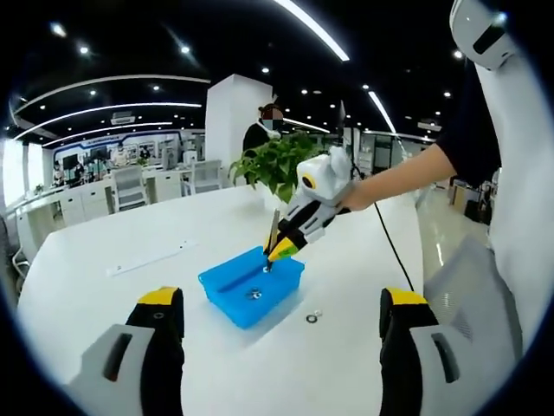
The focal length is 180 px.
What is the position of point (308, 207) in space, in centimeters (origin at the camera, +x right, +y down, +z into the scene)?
(4.8, -0.1, 31.4)

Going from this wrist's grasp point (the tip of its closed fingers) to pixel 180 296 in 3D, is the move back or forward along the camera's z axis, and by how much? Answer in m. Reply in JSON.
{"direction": "back", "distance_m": 0.020}

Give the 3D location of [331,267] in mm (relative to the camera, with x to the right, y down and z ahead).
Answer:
(123, 142, 413)

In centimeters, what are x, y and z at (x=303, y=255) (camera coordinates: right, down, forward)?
(5.9, 12.3, 46.7)

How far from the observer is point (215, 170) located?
272.9 cm

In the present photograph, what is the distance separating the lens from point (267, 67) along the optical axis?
273.6 centimetres

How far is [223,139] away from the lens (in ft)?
10.446

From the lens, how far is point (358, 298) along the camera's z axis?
11.96 inches

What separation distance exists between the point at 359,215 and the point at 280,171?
412 millimetres

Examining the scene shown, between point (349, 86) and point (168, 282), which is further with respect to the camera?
point (349, 86)

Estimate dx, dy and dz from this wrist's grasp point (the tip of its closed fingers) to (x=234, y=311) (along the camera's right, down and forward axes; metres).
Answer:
(-0.069, 0.087, 0.107)

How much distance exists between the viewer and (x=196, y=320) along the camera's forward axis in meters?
0.240

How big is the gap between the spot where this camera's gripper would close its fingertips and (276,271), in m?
0.279

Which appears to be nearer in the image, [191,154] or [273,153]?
[273,153]

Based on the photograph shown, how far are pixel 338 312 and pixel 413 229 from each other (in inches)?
22.81

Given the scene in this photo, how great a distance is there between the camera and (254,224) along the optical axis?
0.655 m

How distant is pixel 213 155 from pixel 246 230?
3.357 meters

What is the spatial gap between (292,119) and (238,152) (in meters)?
2.765

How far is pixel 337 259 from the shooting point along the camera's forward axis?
44.6 cm

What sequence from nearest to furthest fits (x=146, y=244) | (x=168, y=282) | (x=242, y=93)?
(x=168, y=282)
(x=146, y=244)
(x=242, y=93)

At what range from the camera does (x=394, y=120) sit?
4.511m

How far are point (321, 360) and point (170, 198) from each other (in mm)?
2758

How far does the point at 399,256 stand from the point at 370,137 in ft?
18.859

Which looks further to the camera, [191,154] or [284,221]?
[191,154]

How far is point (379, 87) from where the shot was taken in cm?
295.9

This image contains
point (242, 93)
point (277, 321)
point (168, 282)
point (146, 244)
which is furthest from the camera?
point (242, 93)

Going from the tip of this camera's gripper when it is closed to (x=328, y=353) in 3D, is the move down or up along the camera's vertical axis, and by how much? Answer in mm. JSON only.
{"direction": "down", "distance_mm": 149}
